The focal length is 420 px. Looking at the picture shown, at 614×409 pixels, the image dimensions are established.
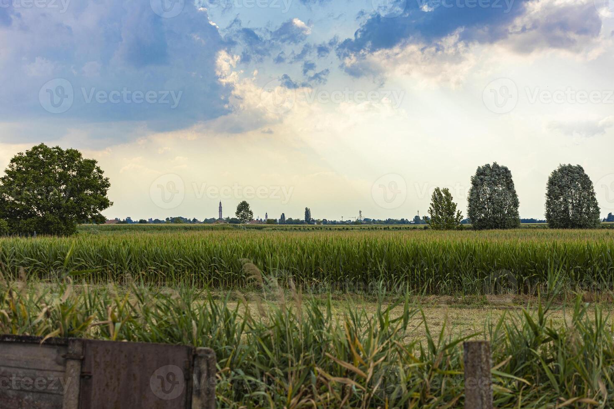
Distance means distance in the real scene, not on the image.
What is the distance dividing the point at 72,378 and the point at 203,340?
899mm

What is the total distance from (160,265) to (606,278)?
11.1 meters

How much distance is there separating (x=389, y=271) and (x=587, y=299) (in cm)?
422

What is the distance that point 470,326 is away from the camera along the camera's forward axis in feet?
21.3

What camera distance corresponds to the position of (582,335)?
345 cm

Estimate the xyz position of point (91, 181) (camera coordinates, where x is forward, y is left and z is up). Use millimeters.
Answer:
(30562, 15626, 1679)

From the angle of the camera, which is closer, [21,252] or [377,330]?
[377,330]

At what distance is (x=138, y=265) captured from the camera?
39.1ft

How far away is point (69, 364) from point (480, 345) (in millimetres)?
2647

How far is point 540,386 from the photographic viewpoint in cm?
312

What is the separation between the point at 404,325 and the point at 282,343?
0.97 metres

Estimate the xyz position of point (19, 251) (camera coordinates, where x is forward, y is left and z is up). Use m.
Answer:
(13.68, 9.31, -1.54)

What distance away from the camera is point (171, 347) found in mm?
2652

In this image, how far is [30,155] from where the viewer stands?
2995cm

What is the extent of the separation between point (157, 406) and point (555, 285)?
985 centimetres

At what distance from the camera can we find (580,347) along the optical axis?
10.3 feet

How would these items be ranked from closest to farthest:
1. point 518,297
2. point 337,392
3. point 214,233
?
point 337,392
point 518,297
point 214,233

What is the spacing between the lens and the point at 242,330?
11.4ft

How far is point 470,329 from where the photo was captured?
621cm

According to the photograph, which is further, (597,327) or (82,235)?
(82,235)

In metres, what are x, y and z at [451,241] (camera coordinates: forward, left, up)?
(12.06, -4.13, -1.04)

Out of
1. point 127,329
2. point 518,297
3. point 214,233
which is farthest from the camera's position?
point 214,233

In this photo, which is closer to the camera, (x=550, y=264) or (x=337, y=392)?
(x=337, y=392)
